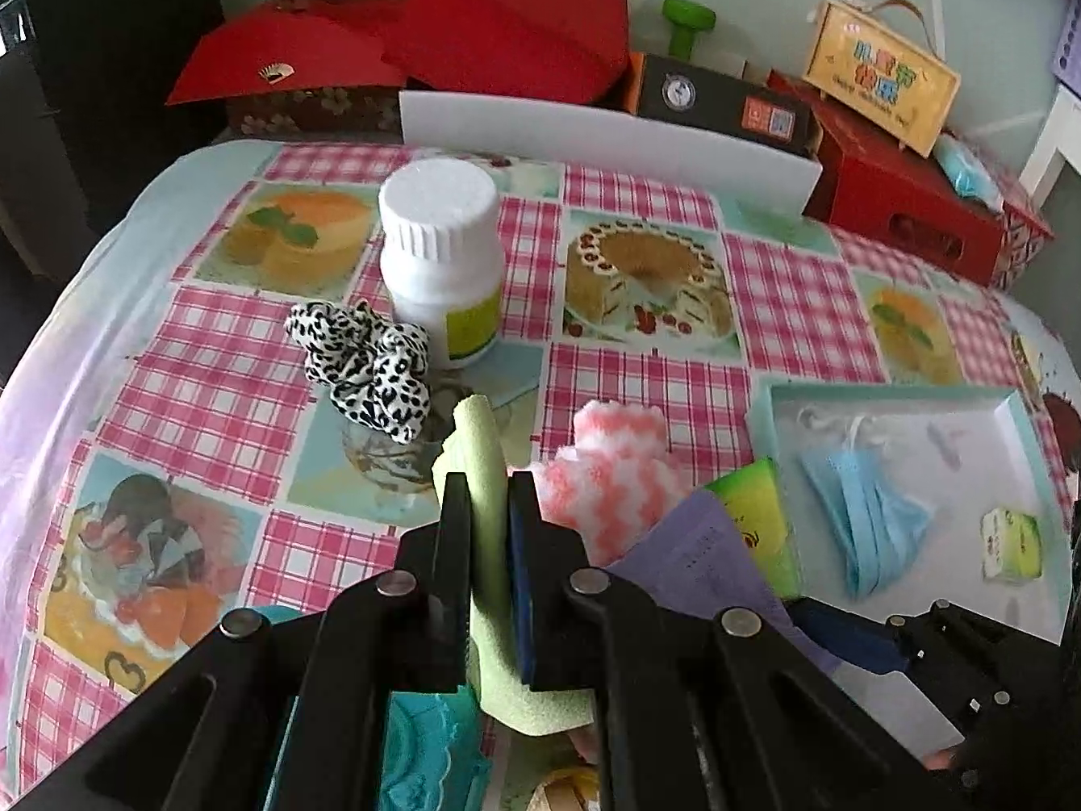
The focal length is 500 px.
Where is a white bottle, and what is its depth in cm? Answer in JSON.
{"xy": [441, 258], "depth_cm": 19.6}
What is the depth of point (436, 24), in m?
0.353
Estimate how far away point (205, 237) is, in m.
0.317
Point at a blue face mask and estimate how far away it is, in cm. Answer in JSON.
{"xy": [880, 528], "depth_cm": 17.7}
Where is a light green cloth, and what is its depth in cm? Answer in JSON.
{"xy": [504, 707], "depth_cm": 9.3}
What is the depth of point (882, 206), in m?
0.390
